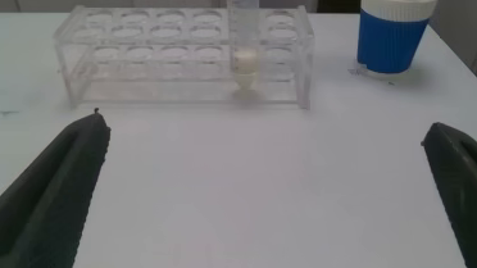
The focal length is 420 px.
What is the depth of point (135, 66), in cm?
42.1
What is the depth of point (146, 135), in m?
0.38
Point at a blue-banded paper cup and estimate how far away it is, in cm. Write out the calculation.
Pixel: (395, 16)
Endpoints: (360, 24), (424, 28)
Apparent span = √((424 - 360)² + (28 - 24)²) = 64 px
True span ≈ 6.3 cm
Depth = focal length · true span / apparent span = 420 · 6.3 / 64 = 41.3 cm
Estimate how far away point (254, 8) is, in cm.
37.1
